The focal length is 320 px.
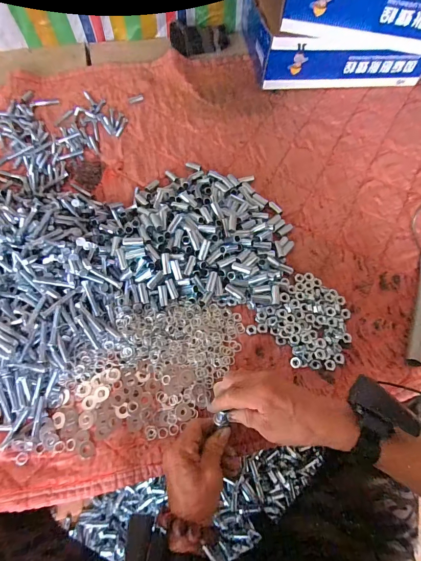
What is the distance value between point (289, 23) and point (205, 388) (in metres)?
0.708

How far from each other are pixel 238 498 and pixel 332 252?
0.580 m

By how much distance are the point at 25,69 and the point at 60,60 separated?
8.2 cm

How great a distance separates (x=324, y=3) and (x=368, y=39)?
11.7cm

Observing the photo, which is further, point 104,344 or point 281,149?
point 281,149

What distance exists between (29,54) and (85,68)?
0.143 metres

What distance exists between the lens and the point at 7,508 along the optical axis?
1.269 ft

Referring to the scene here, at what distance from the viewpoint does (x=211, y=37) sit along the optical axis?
2.602 ft

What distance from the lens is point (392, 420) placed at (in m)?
0.333

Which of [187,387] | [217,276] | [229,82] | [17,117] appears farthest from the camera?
[229,82]

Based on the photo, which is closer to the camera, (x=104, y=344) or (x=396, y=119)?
(x=104, y=344)

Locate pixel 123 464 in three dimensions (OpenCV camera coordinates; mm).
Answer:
(-115, 245, 424)

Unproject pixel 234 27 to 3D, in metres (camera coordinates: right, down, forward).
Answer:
(0.061, -0.639, 0.807)

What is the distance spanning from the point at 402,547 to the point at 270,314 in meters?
0.362

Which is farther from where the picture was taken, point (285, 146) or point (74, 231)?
point (285, 146)

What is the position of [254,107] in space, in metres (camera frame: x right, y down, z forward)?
(0.099, -0.392, 0.720)

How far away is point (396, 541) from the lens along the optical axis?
1.450ft

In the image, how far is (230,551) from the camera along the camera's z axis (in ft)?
2.228

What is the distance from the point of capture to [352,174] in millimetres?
653

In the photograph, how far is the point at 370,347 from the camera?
1.682 ft

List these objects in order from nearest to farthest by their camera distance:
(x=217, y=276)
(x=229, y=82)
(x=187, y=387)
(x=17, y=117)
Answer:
(x=187, y=387) < (x=217, y=276) < (x=17, y=117) < (x=229, y=82)

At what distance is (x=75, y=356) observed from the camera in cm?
46.8

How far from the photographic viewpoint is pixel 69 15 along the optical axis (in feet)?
2.432
